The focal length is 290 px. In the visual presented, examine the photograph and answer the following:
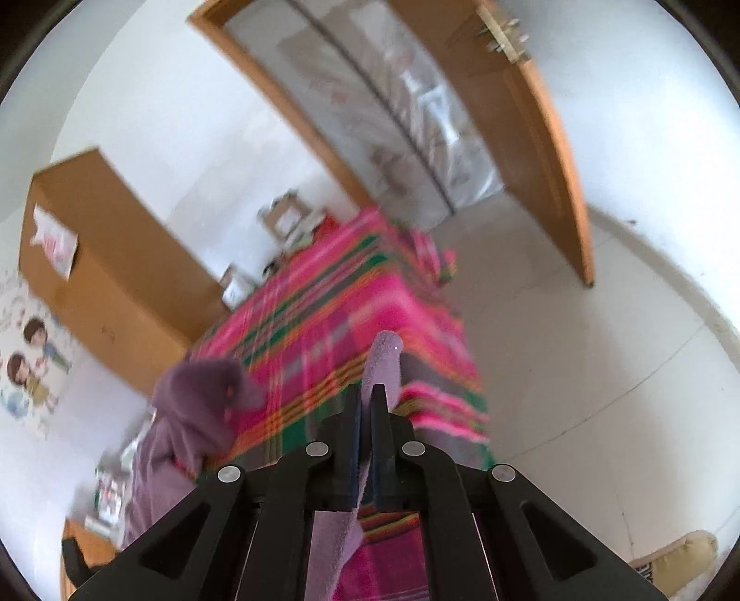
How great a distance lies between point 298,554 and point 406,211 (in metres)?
1.846

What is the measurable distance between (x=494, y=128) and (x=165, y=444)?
5.236 ft

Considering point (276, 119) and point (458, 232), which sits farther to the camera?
point (458, 232)

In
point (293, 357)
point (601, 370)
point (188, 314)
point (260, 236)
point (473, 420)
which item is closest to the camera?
point (473, 420)

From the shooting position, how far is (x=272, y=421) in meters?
0.291

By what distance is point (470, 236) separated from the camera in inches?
59.38

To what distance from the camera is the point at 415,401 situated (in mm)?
207

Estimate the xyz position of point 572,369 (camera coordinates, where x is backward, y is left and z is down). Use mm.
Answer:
(-735, -654, 166)

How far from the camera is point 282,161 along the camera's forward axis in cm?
122.8

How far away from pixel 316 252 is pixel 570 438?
2.744ft

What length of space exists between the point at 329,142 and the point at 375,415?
66.70 inches

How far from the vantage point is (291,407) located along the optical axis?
289mm

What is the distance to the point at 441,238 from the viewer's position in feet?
5.496

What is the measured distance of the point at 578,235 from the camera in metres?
0.735

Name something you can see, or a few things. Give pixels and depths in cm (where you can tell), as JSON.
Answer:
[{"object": "floor", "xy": [577, 370], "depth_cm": 72.0}, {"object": "open wooden door", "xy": [541, 138], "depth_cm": 61.4}, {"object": "tall wooden wardrobe", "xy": [115, 268]}, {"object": "cartoon poster", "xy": [33, 364]}]

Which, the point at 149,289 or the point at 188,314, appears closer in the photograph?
the point at 149,289

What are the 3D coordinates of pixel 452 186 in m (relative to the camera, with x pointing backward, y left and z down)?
(-1.629, -0.530, -0.838)

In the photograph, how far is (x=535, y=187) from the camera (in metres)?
0.962
